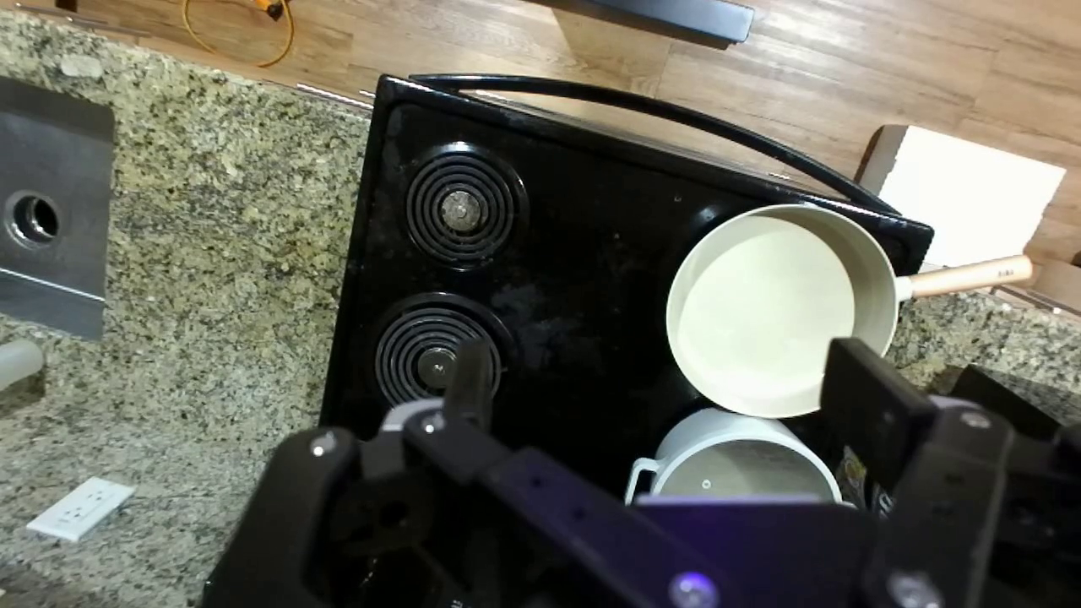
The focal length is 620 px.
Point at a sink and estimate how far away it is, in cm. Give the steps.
Location: (75, 169)
Edge pixels: (57, 93), (57, 329)
Apparent size = 329 - 93 = 236 px
Actual size: about 35.6 cm
Distance from the camera = focal length * actual size / apparent size = 620 * 35.6 / 236 = 93.5 cm
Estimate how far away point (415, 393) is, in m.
0.90
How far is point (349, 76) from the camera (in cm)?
164.9
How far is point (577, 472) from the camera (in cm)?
92.4
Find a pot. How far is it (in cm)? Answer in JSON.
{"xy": [742, 477], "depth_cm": 81.6}
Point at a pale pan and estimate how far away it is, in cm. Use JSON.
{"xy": [768, 305], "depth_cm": 81.9}
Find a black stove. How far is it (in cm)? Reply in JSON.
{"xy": [591, 254], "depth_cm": 82.8}
